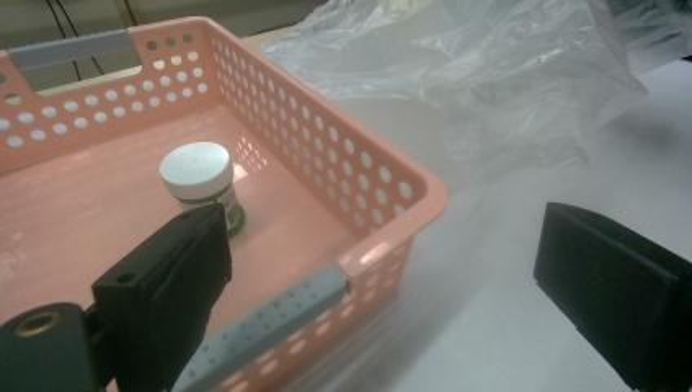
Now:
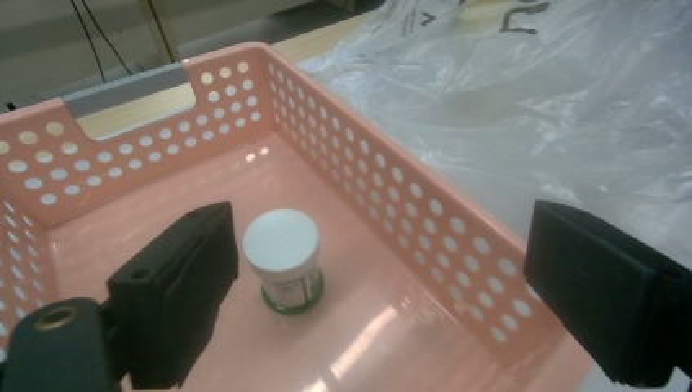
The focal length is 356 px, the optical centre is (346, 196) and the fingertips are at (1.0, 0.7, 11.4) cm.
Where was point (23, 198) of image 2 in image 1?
out of view
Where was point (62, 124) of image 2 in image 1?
[7, 76]
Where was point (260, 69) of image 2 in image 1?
[204, 42]
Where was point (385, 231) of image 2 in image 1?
[306, 175]
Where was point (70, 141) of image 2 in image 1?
[14, 93]
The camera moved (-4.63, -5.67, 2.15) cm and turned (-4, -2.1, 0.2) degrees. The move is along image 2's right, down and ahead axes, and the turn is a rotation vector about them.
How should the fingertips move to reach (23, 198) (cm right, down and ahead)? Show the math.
Same point in image 1: out of view, so can't triangulate
Estimated depth: about 24.3 cm
Right of the camera: about -22.3 cm
Down from the camera: about 0.1 cm
From the fingertips = (right, down, depth) - fingertips = (-22.3, 0.1, 24.3) - (1.0, 0.7, 11.4) = (-23.3, -0.6, 12.9) cm
If I closed now, would that point be between the fingertips? no
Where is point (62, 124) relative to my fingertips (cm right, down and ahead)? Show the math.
Same point in image 1: (7, 76)
Lens distortion: small
With the camera's turn undone = (7, 76) rotated by (4, 2.1, -0.2) degrees = (22, 53)
Parallax in y = 53 - 124 = -71 px
Pixels from centre = 53 - 196 = -143 px
Depth = (focal length * move down - pixels from centre * move ahead) / parallax = (356 * (-5.67) - (-143) * 2.15) / (-71) = (-2018.52 - (-307.45)) / (-71) = -1711.07 / (-71) = 24.1 cm
Right of the camera: about -19.5 cm
Down from the camera: about -4.9 cm
From the fingertips = (right, down, depth) - fingertips = (-19.5, -4.9, 24.1) - (1.0, 0.7, 11.4) = (-20.5, -5.6, 12.7) cm
If I closed now, would that point be between the fingertips? no
